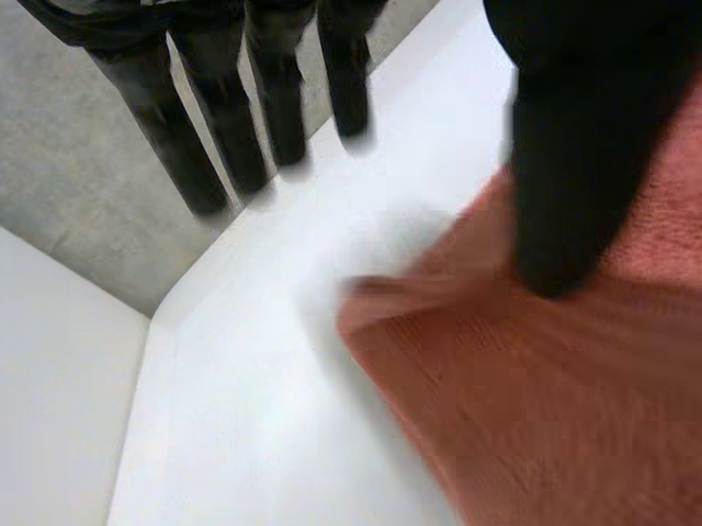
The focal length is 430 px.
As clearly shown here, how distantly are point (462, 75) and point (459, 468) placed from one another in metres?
0.314

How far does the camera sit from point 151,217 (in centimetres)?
54.3

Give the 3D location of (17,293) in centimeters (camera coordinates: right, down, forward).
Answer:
(-32.4, 2.6, 41.2)

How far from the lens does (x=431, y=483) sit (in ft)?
0.459

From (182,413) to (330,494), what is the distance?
187 mm

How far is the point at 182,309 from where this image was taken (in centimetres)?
48.1

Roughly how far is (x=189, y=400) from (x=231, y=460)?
0.105 meters

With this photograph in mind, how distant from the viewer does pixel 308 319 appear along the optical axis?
26.7 cm

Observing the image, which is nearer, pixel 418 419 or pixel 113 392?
pixel 418 419

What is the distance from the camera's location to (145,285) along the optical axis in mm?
570

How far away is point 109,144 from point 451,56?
39.3 cm

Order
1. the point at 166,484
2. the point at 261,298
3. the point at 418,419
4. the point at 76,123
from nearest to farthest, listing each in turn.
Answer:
the point at 418,419, the point at 166,484, the point at 261,298, the point at 76,123

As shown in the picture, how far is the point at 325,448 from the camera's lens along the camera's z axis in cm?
18.4

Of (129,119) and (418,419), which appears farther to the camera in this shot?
(129,119)

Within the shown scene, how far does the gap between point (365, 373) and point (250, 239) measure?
29.9cm

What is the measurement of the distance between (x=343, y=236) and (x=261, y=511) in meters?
0.182

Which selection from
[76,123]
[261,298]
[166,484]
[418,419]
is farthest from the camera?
[76,123]

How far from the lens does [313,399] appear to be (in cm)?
21.1

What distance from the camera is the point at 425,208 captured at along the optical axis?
25.8 centimetres

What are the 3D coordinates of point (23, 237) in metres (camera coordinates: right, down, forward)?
(-0.389, -0.035, 0.505)

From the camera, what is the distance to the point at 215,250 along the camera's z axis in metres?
0.537

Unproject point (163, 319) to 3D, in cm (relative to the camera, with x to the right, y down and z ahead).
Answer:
(-22.4, 6.3, 51.1)

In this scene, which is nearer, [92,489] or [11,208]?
[92,489]
